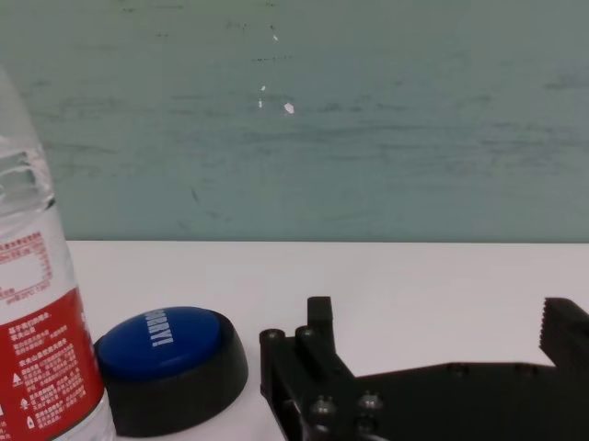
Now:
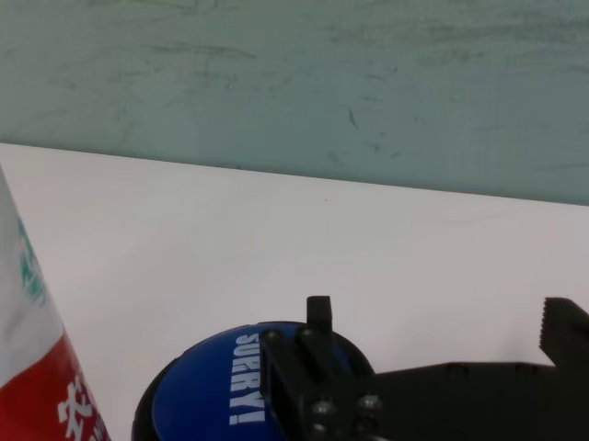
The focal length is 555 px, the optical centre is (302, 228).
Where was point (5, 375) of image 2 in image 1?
[67, 289]
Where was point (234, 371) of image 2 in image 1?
[149, 328]
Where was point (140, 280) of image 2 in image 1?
hidden
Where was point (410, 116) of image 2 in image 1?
[236, 191]
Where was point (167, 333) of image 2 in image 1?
hidden
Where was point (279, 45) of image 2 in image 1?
[135, 144]
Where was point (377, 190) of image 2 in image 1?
[217, 245]
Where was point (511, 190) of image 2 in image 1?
[306, 237]
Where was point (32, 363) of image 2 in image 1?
[73, 288]
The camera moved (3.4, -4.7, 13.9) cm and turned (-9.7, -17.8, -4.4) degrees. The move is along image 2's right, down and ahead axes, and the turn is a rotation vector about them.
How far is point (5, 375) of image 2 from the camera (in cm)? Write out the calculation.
In image 1: (67, 289)
Lens distortion: small
With the camera's turn undone = (67, 289) rotated by (9.7, 17.8, 4.4) degrees = (252, 183)
Parallax in x = 252 − 5 = 247 px
Pixels from centre = 252 − 302 = -50 px
Depth = (focal length × move right − pixels from centre × move ahead) / parallax = (555 × 3.4 − (-50) × 13.9) / 247 = (1887 − (-695)) / 247 = 2582 / 247 = 10.5 cm
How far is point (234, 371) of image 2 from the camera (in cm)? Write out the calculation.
In image 1: (149, 328)
Lens distortion: small
With the camera's turn undone = (149, 328) rotated by (9.7, 17.8, 4.4) degrees = (323, 226)
Parallax in y = 226 − 371 = -145 px
Pixels from centre = 226 − 228 = -2 px
Depth = (focal length × move down − pixels from centre × move ahead) / parallax = (555 × (-4.7) − (-2) × 13.9) / (-145) = (-2608.5 − (-27.8)) / (-145) = -2580.7 / (-145) = 17.8 cm
